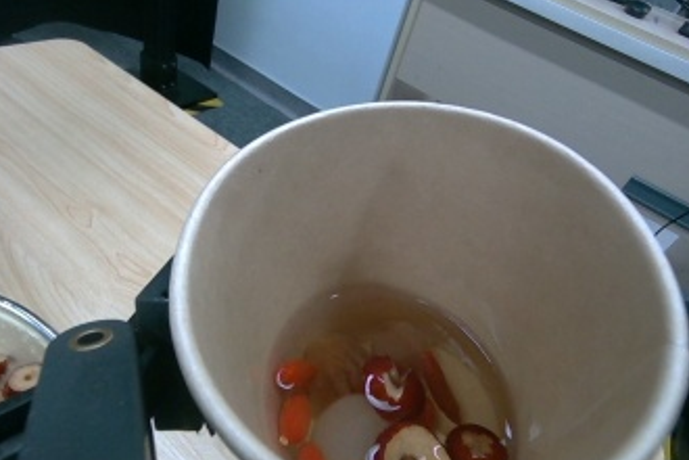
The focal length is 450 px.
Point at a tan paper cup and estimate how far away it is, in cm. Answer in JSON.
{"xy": [422, 199], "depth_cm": 11.7}
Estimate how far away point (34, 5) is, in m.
1.427
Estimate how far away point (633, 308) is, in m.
0.074
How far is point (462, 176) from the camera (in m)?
0.107
